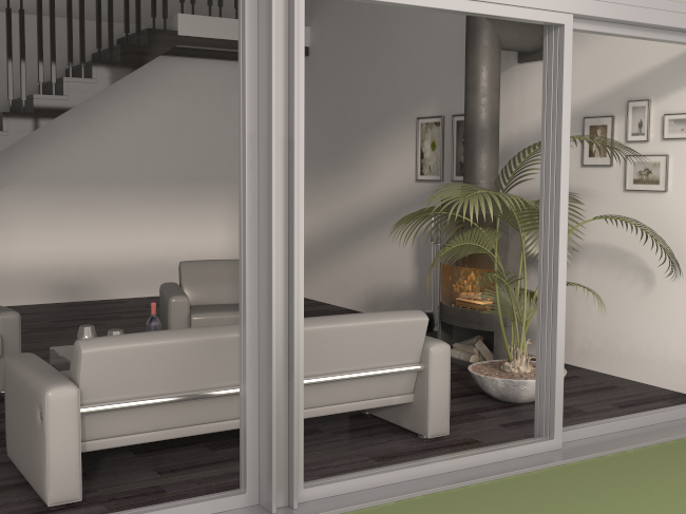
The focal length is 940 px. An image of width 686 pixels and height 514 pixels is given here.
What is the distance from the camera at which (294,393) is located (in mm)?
3893

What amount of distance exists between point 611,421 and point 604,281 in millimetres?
1754

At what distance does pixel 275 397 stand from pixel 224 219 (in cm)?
731

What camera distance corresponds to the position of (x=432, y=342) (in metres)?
4.93

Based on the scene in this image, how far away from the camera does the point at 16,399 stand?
4.34 m

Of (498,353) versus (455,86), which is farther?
(455,86)

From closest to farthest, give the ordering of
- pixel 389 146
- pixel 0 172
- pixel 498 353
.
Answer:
1. pixel 498 353
2. pixel 389 146
3. pixel 0 172

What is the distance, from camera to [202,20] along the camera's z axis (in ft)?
31.6

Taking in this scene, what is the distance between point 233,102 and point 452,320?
5011mm

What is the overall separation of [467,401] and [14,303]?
19.2ft

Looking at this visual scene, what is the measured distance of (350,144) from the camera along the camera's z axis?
31.4 feet

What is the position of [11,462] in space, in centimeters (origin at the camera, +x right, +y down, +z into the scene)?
(-162, 100, 465)

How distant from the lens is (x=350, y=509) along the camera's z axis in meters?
3.96

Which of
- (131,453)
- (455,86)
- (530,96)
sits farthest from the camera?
(455,86)

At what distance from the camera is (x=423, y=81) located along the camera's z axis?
8430mm

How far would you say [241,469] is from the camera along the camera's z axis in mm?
4010

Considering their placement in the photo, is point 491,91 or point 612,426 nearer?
point 612,426

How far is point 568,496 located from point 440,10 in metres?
2.26

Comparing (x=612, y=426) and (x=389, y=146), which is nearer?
(x=612, y=426)

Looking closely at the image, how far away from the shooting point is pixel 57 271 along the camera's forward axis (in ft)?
33.1

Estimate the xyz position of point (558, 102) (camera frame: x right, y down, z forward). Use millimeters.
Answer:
(1075, -768, 4611)

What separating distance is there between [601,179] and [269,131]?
3558mm

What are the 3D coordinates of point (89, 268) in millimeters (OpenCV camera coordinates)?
(-2745, 125, 10263)
